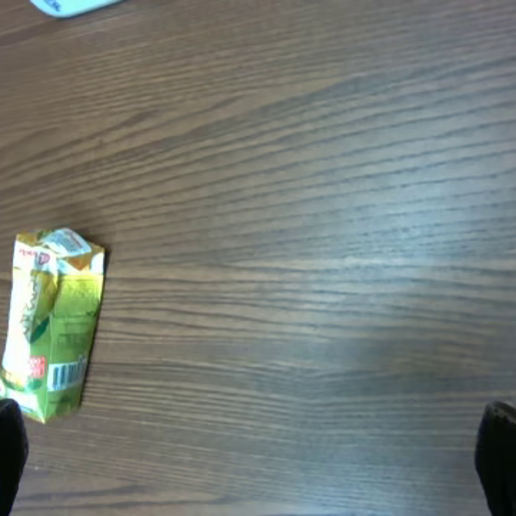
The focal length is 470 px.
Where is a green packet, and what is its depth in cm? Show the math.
Location: (58, 263)
Edges: (35, 419), (64, 228)
Apparent size = √((64 − 35)² + (419 − 228)²) = 193 px
Physical size ≈ 13.9 cm
Distance from the camera = focal length × physical size ÷ apparent size = 470 × 13.9 ÷ 193 = 33.8 cm
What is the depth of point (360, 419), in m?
0.296
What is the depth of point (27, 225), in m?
0.389
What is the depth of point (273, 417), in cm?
31.5
